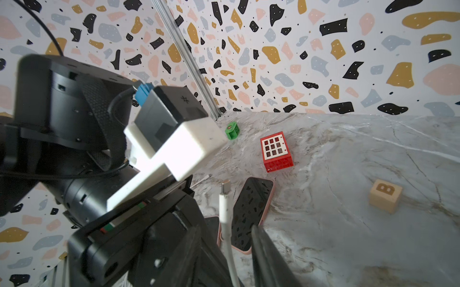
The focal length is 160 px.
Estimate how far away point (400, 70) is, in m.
0.329
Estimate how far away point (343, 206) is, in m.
0.275
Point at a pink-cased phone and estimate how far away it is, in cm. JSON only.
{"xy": [251, 213], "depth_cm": 32.8}
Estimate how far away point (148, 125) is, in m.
0.092
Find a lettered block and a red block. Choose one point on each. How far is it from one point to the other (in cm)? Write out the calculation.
Lettered block: at (386, 196), depth: about 23.4 cm
Red block: at (276, 151), depth: about 39.0 cm
Difference in the image plane: about 12.4 cm
Depth difference = 39.0 - 23.4 = 15.6 cm
Total distance = sqrt(difference in the image plane^2 + depth difference^2) = sqrt(12.4^2 + 15.6^2) = 19.9 cm
